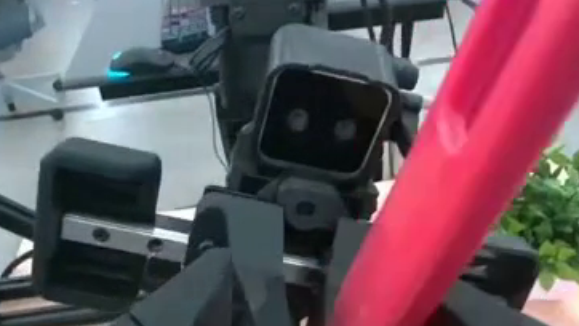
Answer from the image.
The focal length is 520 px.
Given pixel (115, 301) and pixel (21, 171), return the one farther from the camera.
Pixel (21, 171).
Seen from the camera, which is farther off, pixel (19, 190) or pixel (290, 43)?
Pixel (19, 190).
Say the depth of pixel (80, 298). No need to be exact. Write numbers in words.
Twenty-one centimetres.
Give me the range from the camera to pixel (75, 298). No need to be exact. Write numbers in words.
Twenty-one centimetres.
